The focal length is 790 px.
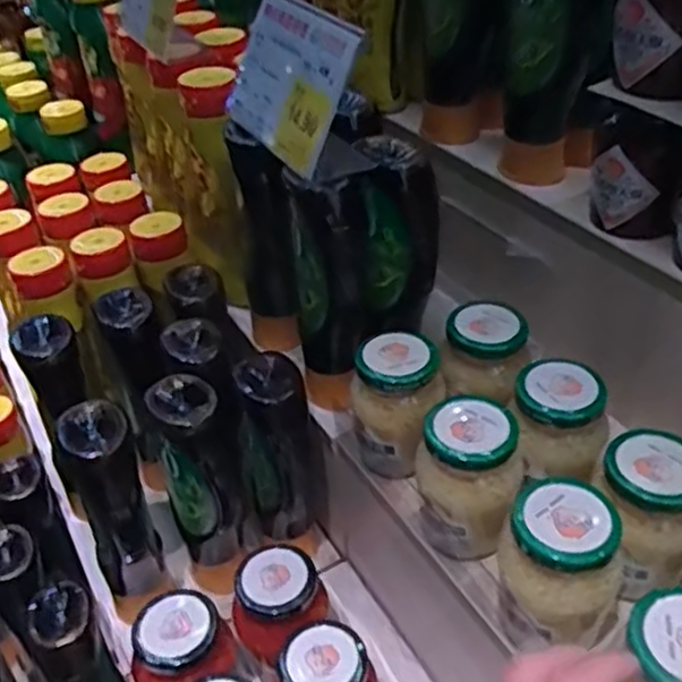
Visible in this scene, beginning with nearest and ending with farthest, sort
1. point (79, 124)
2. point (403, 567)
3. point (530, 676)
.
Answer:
point (530, 676) < point (403, 567) < point (79, 124)

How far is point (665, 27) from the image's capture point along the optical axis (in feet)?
1.494

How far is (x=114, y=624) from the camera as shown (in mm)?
693

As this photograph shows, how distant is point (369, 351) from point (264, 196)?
0.161 metres

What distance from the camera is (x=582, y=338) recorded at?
1.951ft

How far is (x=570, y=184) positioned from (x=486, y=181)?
0.068m

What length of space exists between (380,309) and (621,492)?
0.781 ft

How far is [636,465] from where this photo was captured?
461 millimetres

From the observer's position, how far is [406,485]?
59.2 centimetres

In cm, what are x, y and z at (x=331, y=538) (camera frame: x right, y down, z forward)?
(-0.9, 18.4, 74.4)

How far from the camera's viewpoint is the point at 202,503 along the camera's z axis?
0.637 meters

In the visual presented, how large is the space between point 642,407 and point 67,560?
0.558 metres

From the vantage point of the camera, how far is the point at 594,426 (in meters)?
0.514

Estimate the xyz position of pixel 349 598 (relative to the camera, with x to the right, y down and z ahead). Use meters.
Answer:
(0.008, 0.219, 0.681)

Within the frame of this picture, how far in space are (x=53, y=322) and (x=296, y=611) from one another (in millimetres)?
328

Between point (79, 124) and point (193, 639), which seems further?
point (79, 124)

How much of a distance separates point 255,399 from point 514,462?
20.5cm

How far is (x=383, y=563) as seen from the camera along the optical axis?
72.6cm

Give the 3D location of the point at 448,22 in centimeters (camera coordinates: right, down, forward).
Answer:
(8.9, -26.4, 63.7)

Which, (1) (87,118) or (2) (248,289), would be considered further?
(1) (87,118)

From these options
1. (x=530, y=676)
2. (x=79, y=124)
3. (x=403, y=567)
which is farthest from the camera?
(x=79, y=124)

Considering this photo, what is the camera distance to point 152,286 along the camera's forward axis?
80.3 cm
